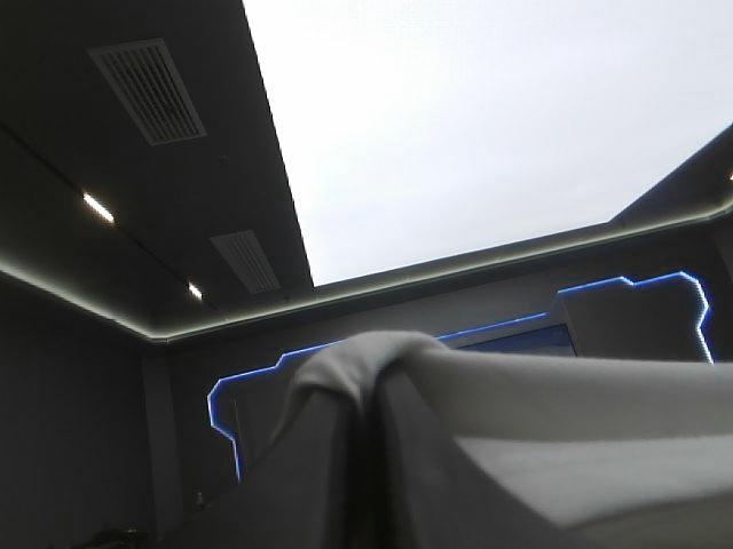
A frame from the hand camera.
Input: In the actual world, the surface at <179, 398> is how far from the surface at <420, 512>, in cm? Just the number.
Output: 366.3
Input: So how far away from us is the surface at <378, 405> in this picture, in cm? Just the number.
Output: 9.7
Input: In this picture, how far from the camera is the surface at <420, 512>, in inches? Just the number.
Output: 2.6
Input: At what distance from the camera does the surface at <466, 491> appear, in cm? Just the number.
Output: 7.0
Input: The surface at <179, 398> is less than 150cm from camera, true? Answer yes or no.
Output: No.
